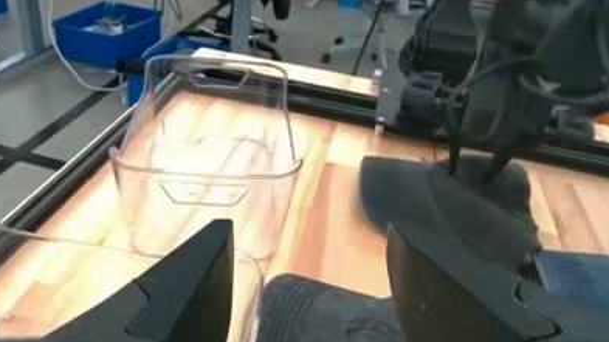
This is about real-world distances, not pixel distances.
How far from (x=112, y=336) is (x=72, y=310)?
39.0 centimetres

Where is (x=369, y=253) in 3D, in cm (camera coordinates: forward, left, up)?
(51.9, -6.5, -8.3)

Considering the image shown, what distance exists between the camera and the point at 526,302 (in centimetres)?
7.0

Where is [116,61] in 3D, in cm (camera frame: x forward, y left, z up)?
(268.2, 103.7, 60.7)

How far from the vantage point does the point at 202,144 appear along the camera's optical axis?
640 mm

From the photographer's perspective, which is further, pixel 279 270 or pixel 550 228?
pixel 550 228

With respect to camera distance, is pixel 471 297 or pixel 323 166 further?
pixel 323 166

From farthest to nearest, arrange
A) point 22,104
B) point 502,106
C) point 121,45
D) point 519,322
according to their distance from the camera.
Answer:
point 121,45 > point 22,104 > point 502,106 > point 519,322

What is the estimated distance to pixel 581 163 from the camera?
726mm

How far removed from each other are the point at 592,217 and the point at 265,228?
41.5cm

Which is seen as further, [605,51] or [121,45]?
[121,45]

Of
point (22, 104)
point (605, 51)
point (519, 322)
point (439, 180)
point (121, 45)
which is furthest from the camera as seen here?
point (121, 45)

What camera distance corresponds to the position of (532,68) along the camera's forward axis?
417 mm

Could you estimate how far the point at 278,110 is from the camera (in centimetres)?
75.0

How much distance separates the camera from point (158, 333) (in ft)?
0.200

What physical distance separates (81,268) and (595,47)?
0.462 m

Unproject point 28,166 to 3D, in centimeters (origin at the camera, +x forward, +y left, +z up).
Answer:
(197.7, 113.5, 1.8)

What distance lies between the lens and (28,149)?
2072mm

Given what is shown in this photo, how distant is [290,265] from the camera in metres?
0.488

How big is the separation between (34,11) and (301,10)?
2.122 meters

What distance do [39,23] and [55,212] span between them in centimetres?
268.5

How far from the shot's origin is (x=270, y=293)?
0.400 m

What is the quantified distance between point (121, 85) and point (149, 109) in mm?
2207
